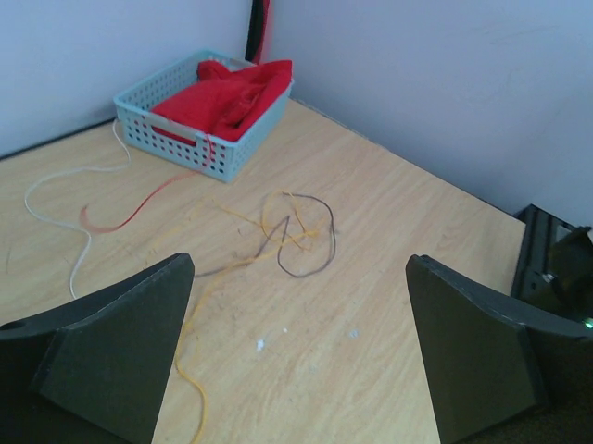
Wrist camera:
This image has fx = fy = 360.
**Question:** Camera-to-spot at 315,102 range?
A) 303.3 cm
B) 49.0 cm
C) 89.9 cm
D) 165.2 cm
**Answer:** C

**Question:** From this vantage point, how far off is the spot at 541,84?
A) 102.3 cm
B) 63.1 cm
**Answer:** B

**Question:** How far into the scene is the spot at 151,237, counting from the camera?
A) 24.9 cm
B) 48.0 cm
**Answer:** B

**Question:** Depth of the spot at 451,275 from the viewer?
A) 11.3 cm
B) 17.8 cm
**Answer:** A

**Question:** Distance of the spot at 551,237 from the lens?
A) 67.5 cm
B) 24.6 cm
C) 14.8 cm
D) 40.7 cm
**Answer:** A

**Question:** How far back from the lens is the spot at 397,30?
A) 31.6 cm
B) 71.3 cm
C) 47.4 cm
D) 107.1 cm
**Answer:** B

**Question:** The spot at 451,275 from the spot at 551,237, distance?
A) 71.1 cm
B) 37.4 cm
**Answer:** A

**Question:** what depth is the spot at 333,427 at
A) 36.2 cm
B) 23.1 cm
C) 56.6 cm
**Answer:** A

